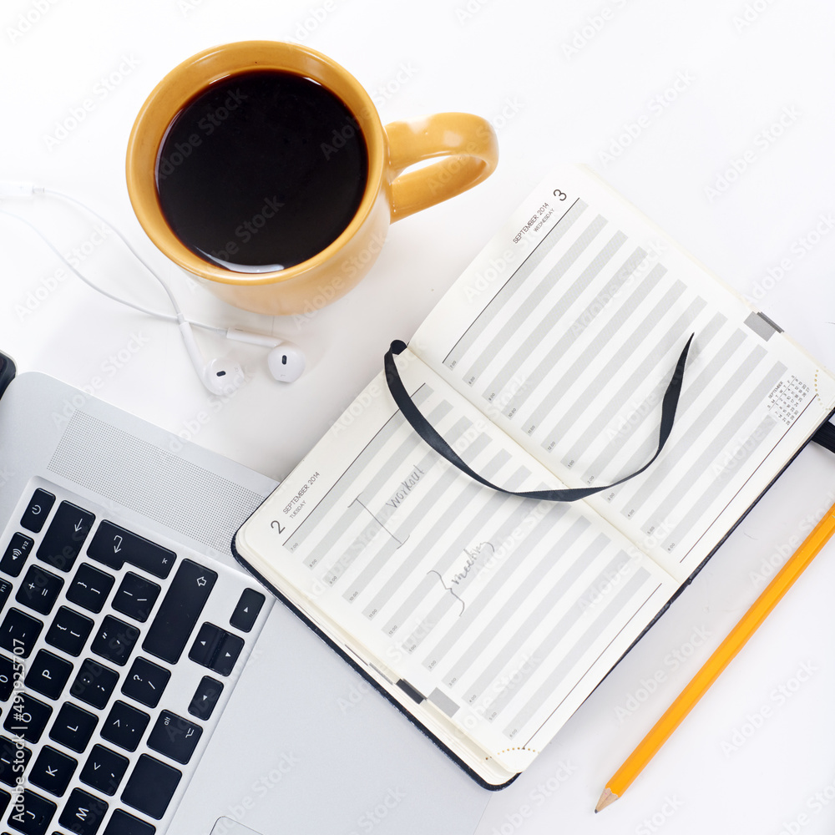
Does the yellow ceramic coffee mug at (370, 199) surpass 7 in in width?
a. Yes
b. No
b. No
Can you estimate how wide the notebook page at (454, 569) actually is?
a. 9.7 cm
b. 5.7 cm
a. 9.7 cm
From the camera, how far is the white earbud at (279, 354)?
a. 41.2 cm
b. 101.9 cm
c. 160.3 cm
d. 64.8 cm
a. 41.2 cm
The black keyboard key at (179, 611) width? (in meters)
0.014 m
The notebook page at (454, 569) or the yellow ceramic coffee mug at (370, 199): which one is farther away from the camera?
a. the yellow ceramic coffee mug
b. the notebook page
b. the notebook page
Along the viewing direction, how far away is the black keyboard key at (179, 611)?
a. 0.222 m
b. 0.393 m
b. 0.393 m
